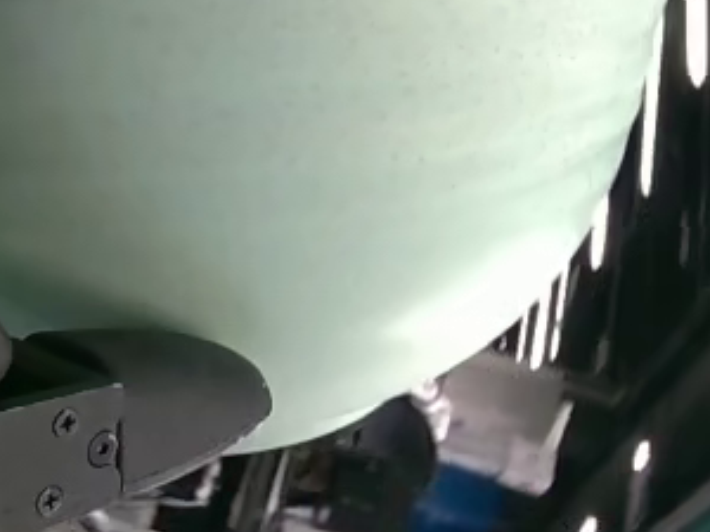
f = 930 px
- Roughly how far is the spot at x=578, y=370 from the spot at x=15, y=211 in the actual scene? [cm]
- 612.7 cm
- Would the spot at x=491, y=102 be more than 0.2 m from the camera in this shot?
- no
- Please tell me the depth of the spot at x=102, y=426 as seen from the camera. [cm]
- 8.7 cm
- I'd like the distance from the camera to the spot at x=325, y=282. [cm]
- 10.3 cm
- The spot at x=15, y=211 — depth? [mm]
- 90 mm
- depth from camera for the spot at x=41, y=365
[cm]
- 8.4 cm
